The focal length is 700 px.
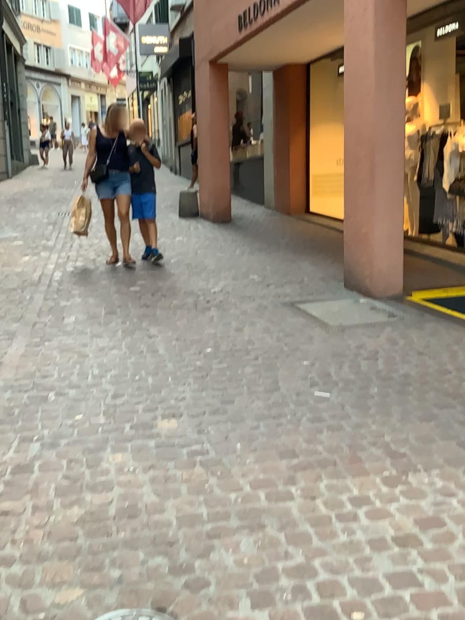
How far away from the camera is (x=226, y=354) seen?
4.32 m

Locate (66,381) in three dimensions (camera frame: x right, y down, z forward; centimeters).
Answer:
(-93, 40, 387)

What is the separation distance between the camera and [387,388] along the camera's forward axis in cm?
370

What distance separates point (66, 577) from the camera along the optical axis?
2.15 metres

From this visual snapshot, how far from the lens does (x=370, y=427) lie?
3.21 meters

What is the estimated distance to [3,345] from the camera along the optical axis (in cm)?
452

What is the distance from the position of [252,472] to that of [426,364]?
1639 millimetres

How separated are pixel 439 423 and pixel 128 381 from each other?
165 centimetres

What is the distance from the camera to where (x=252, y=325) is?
4.95m

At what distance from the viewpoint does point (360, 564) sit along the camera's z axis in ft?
7.23

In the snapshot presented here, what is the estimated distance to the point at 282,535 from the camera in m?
2.37

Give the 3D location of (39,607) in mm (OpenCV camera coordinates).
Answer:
(-556, 858, 2017)

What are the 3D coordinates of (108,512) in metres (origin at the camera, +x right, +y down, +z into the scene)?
(-0.45, 0.73, 2.52)

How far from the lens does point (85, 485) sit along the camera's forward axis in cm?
271

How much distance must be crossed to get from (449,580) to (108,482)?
50.8 inches
